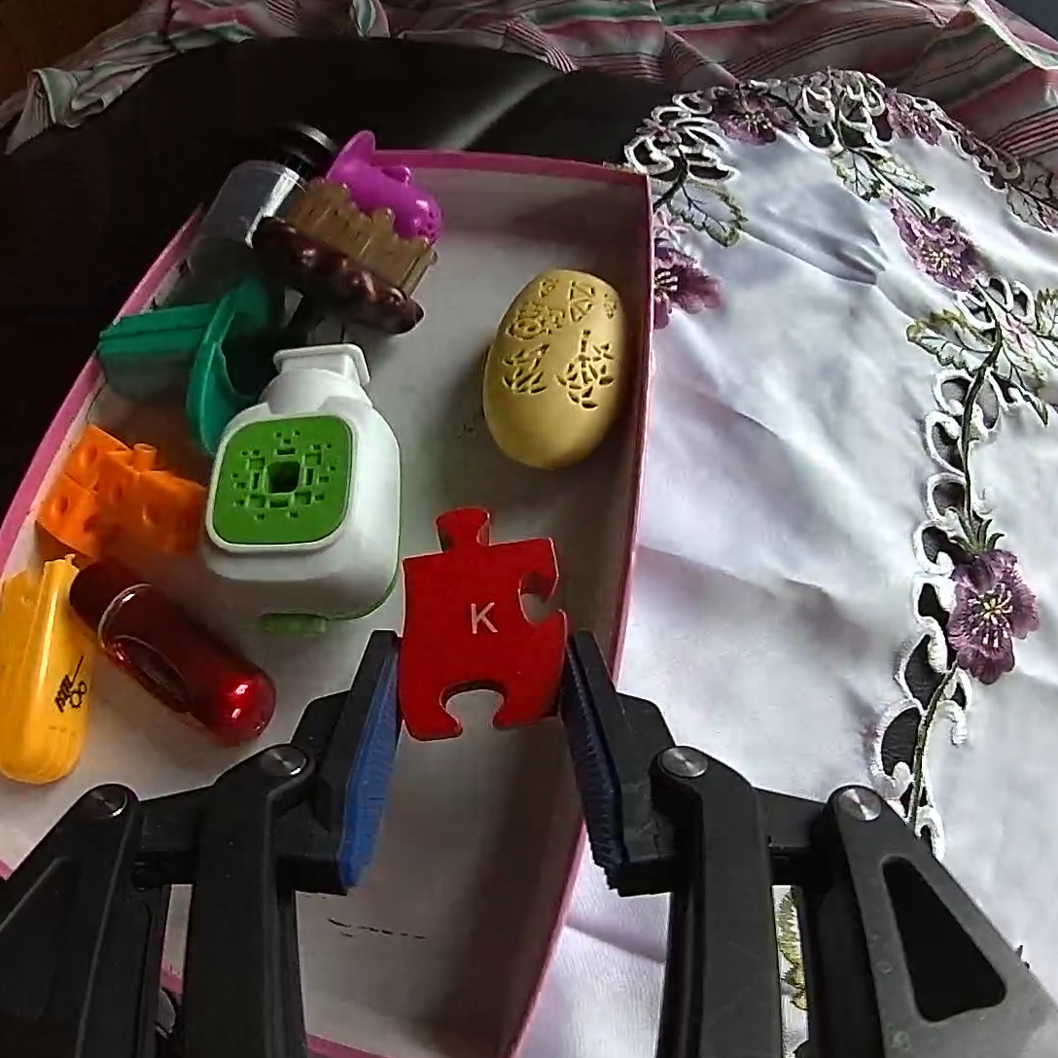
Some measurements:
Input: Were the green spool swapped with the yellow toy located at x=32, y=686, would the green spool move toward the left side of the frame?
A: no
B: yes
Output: B
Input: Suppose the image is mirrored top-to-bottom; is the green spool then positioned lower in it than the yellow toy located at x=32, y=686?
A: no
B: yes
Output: B
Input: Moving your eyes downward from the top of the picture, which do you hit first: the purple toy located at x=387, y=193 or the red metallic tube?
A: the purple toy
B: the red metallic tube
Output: A
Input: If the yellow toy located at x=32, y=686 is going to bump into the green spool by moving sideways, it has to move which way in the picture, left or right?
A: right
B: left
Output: A
